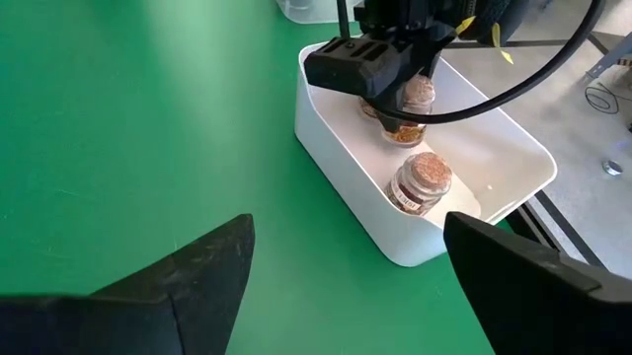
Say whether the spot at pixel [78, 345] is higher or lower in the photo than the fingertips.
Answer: The spot at pixel [78, 345] is lower in the photo.
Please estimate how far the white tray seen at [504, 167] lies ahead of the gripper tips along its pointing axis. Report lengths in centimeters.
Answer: 17.2 cm or so.
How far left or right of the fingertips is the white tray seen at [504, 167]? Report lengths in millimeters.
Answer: 156 mm right to line up with the white tray seen at [504, 167].
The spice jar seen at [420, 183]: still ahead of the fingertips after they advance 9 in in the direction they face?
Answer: No.
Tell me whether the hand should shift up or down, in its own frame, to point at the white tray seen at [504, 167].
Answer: In the tool frame, the vertical direction toward the white tray seen at [504, 167] is down.
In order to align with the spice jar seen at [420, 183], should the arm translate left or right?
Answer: That's right.
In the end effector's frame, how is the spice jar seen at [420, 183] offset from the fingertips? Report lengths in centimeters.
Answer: In the end effector's frame, the offset from the fingertips to the spice jar seen at [420, 183] is 6.8 cm right, 3.2 cm down and 13.0 cm forward.
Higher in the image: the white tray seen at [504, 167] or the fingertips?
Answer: The white tray seen at [504, 167] is higher in the image.
